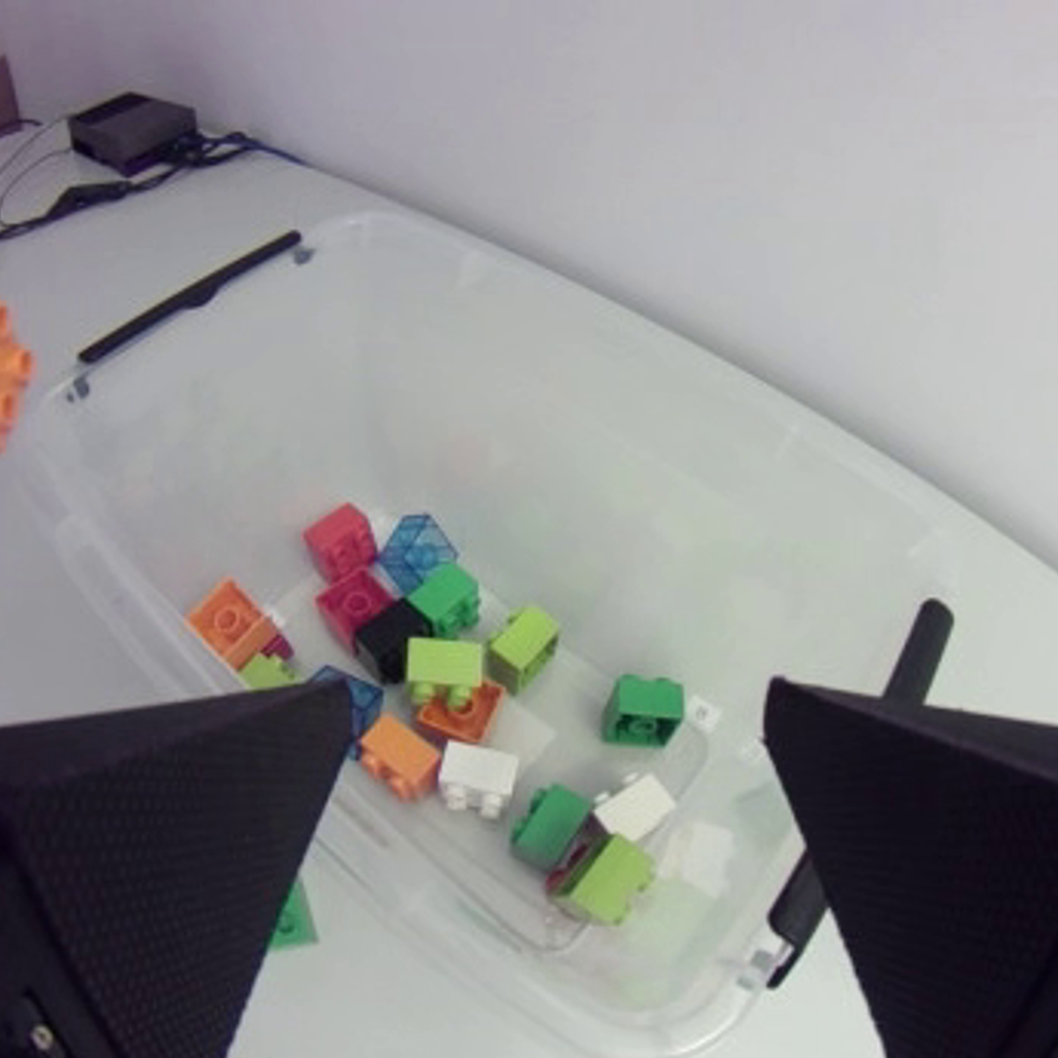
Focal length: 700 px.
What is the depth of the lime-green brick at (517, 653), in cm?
33.7
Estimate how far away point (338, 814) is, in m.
0.130
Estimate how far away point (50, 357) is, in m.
0.459
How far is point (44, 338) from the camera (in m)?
0.474
